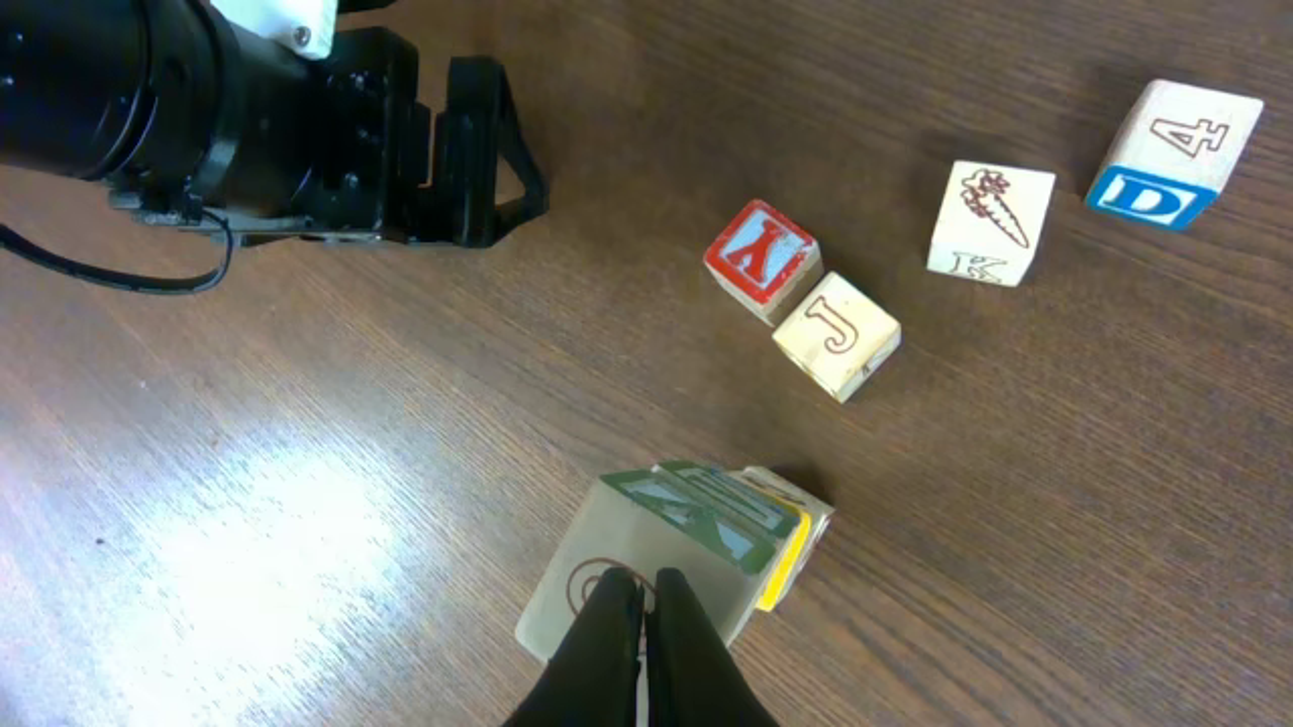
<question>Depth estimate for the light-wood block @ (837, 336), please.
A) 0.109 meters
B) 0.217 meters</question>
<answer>B)</answer>
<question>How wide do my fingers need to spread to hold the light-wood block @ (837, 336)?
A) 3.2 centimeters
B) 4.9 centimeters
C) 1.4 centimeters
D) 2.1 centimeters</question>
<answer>A)</answer>
